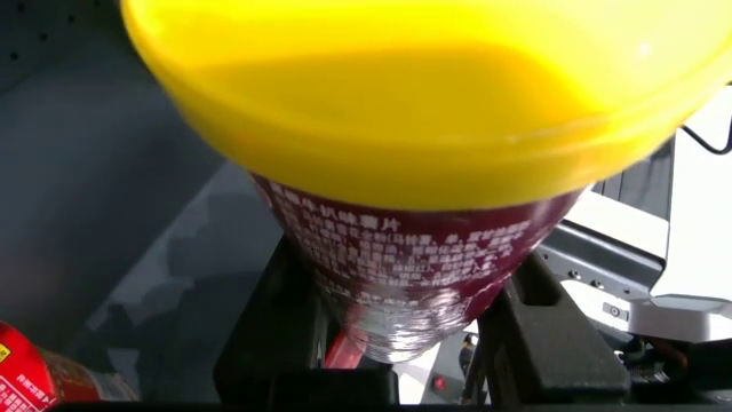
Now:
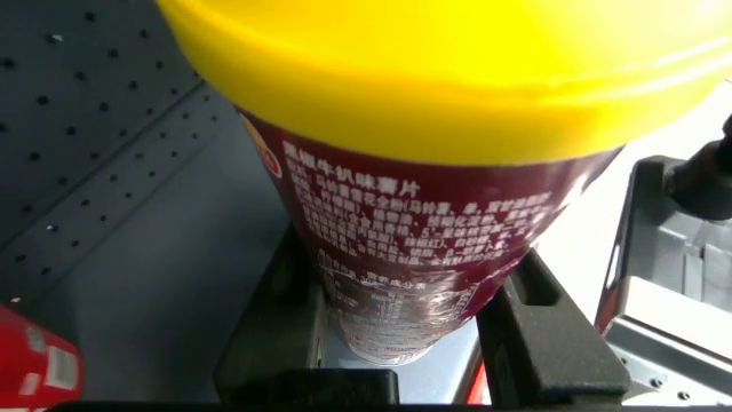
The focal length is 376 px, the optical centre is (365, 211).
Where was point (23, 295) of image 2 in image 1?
out of view
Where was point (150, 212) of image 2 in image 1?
[43, 74]
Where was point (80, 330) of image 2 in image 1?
out of view
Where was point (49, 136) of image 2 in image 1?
out of view
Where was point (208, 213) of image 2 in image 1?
[110, 75]
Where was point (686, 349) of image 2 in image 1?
[601, 242]
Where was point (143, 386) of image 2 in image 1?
[32, 241]
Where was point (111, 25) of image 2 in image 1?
out of view
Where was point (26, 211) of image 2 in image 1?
out of view
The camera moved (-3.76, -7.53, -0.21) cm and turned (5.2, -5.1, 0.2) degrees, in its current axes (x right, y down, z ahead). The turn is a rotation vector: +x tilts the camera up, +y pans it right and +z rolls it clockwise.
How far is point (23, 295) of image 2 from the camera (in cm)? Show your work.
Match in image 1: out of view, so can't triangulate
Depth by eye ≈ 25.7 cm
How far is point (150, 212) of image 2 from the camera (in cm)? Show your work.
Match in image 1: (43, 74)
Lens distortion: small
With the camera's turn undone = (43, 74) rotated by (-5.2, 5.1, -0.2) degrees = (104, 120)
Disparity in y = 120 - 212 = -92 px
Pixels from centre = 120 - 211 = -91 px
Depth = (focal length · move down - pixels from centre · move ahead) / disparity = (376 · (-7.53) - (-91) · (-0.21)) / (-92) = (-2831.28 - 19.11) / (-92) = -2850.39 / (-92) = 31.0 cm
